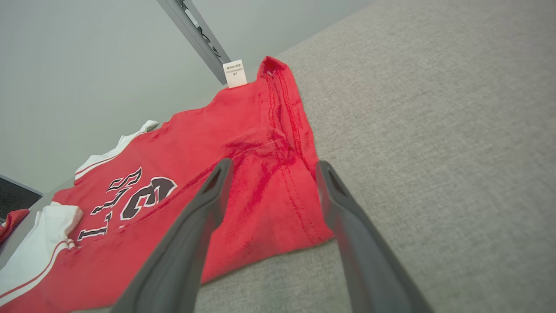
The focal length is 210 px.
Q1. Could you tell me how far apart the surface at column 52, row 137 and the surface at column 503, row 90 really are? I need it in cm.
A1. 106.4

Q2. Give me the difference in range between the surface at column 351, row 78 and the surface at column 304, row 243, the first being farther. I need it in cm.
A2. 7.4

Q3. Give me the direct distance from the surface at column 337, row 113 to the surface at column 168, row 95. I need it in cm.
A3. 61.4

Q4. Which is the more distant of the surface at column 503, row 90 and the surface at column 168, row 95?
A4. surface at column 168, row 95

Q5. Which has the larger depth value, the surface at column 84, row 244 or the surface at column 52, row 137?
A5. surface at column 52, row 137

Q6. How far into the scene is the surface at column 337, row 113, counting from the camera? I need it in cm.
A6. 18.0

